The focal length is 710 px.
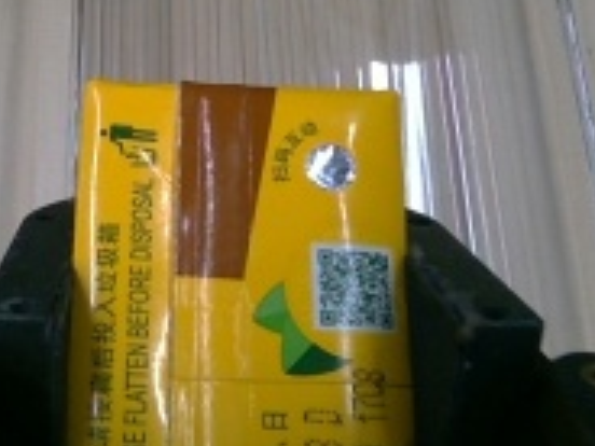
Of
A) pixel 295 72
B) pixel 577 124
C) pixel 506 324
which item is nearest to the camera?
pixel 506 324

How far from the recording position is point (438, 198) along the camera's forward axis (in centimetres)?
30.3

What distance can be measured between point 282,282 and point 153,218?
16 mm

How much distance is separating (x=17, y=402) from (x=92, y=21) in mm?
252

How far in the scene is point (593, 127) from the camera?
0.329m

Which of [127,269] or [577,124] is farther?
[577,124]

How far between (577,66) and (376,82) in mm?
91

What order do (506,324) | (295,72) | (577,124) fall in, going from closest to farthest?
(506,324)
(295,72)
(577,124)

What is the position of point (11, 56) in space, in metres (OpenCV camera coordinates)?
(-0.119, -0.070, 0.276)

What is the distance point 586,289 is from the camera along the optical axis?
1.009 feet

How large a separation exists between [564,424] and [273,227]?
0.110 ft

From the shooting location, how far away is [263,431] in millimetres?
76

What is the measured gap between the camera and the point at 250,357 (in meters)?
0.077

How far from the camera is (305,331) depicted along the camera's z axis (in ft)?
0.261

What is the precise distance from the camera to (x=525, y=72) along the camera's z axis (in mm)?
329

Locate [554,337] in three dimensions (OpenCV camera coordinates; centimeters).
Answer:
(9.7, 4.4, 29.9)

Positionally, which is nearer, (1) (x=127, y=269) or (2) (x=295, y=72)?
(1) (x=127, y=269)

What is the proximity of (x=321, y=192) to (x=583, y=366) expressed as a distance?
31mm

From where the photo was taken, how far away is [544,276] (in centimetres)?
30.5

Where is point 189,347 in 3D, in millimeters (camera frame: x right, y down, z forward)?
(-12, 14, 76)

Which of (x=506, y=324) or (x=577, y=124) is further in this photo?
(x=577, y=124)

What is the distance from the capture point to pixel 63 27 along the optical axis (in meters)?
0.284
